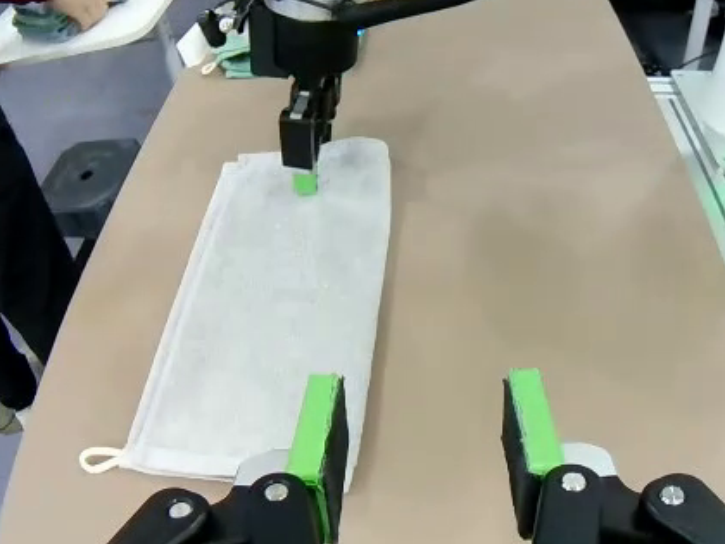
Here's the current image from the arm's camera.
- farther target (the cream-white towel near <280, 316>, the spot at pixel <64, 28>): the spot at pixel <64, 28>
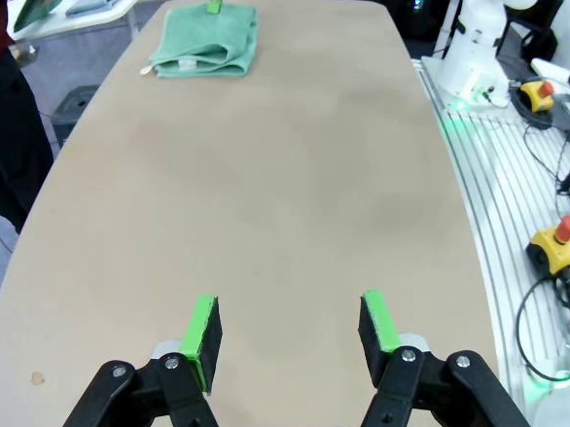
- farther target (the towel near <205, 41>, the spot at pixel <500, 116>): the spot at pixel <500, 116>
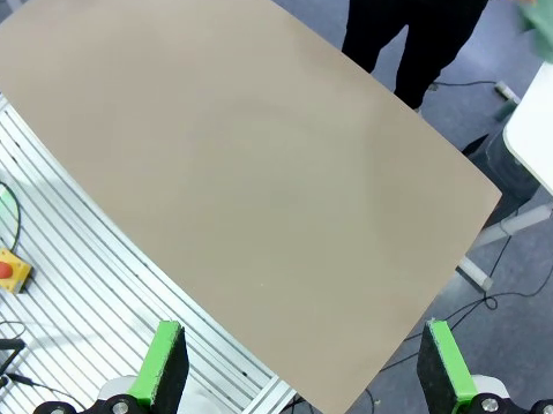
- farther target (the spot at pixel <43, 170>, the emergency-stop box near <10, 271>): the spot at pixel <43, 170>
